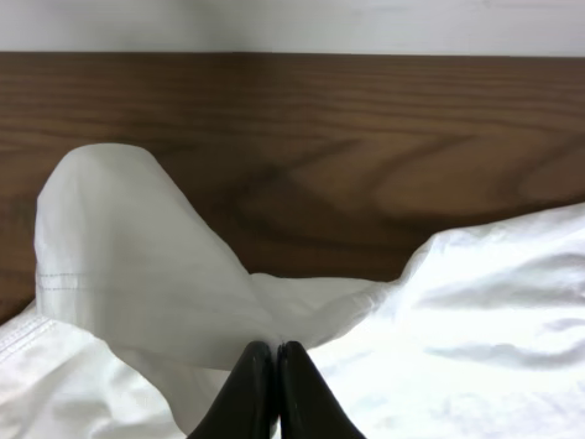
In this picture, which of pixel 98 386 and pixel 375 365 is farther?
pixel 375 365

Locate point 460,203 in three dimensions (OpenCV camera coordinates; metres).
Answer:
(0.116, -0.011, 0.281)

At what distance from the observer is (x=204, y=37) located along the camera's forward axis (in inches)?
9.89

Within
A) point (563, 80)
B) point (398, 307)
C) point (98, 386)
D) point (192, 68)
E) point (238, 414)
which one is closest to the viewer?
point (238, 414)

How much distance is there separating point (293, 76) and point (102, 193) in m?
0.149

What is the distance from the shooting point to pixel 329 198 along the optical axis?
0.262 m

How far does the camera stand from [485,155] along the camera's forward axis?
0.963 feet

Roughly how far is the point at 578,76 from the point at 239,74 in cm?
27.1

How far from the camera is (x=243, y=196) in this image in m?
0.250

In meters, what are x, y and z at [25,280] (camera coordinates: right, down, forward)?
(-0.148, 0.034, 0.215)

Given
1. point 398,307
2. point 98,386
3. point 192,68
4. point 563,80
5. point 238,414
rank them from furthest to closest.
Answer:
point 563,80 → point 192,68 → point 398,307 → point 98,386 → point 238,414

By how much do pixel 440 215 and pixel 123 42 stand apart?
0.235m

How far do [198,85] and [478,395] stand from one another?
10.49 inches

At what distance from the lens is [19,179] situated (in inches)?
8.88

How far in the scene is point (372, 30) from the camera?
26.6 cm

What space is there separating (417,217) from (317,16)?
143mm

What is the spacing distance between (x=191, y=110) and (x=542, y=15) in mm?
241

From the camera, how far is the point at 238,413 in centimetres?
6.1

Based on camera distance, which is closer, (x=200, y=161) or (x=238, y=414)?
(x=238, y=414)

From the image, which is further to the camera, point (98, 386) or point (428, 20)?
point (428, 20)

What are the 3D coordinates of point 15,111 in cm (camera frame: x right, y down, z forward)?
(-16.7, -6.5, 23.3)

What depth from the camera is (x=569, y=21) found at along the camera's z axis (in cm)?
28.2

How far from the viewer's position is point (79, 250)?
200 millimetres
